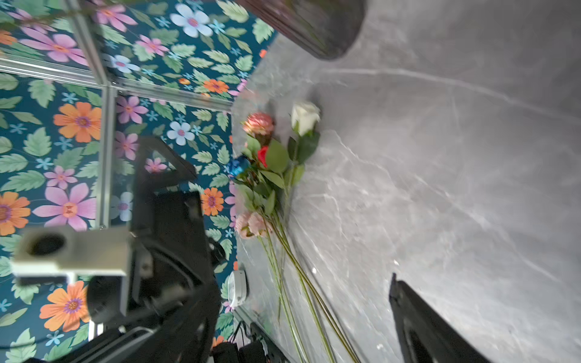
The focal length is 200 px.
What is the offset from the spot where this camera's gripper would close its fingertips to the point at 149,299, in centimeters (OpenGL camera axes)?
(-13.3, -5.0, -8.1)

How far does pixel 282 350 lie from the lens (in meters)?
0.481

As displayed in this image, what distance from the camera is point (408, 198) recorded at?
0.793ft

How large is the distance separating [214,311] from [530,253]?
23.1cm

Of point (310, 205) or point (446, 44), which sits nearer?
point (446, 44)

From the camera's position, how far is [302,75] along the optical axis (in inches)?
16.53

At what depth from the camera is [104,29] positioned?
1.606 feet

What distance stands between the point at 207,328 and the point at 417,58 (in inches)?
11.56

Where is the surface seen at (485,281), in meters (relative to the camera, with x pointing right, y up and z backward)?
(0.164, -0.090, -0.184)

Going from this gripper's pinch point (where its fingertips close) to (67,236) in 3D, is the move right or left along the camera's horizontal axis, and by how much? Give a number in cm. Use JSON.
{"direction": "left", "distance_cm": 21.4}

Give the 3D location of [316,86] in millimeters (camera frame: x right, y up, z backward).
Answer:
(24, 155, -381)

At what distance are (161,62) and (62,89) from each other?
0.323 metres

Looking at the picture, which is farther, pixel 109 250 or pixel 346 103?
pixel 346 103

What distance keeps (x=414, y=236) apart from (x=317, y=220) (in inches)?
6.88

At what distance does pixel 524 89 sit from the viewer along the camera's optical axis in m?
0.165

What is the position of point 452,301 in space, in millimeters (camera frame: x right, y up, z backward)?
(148, -119, -205)

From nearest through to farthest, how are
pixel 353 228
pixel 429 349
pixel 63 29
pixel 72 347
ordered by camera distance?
1. pixel 429 349
2. pixel 353 228
3. pixel 63 29
4. pixel 72 347

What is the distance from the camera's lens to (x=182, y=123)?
2.637 ft

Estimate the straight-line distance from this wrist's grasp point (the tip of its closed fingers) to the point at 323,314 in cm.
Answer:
32.3

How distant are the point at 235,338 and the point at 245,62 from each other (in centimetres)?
89.0

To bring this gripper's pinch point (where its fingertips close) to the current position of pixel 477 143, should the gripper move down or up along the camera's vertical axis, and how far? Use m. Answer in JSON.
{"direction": "up", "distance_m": 0.078}

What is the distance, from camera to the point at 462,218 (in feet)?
0.651

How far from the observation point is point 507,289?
17.2 centimetres

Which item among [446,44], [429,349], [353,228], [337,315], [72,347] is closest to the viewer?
[429,349]

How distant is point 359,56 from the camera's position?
0.301 metres

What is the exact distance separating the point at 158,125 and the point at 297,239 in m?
0.692

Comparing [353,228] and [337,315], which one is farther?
[337,315]
